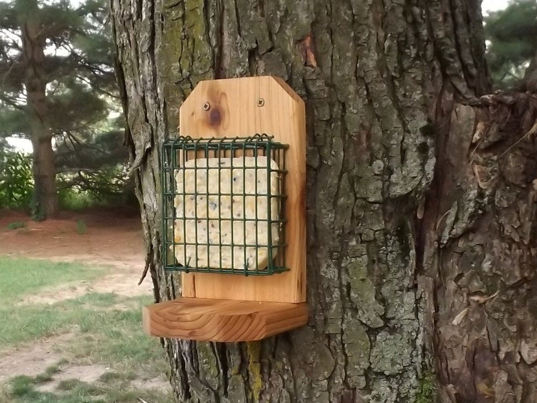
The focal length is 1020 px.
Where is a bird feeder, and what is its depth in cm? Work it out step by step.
Pixel: (232, 214)
Endpoints: (225, 339), (245, 77)
Span in pixels = √((245 − 225)² + (339 − 77)²) = 263 px
Real span ≈ 25.9 cm
Depth = focal length × real span / span in pixels = 1020 × 25.9 / 263 = 100.4 cm
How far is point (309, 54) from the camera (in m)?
0.985
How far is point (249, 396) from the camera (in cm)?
101.4
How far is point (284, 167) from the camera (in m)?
0.996
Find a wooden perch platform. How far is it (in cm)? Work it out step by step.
Pixel: (223, 318)
Endpoints: (142, 319), (308, 317)
Span in pixels = √((308 − 142)² + (319 − 317)²) = 166 px
Real span ≈ 15.6 cm
Depth = focal length × real span / span in pixels = 1020 × 15.6 / 166 = 95.9 cm
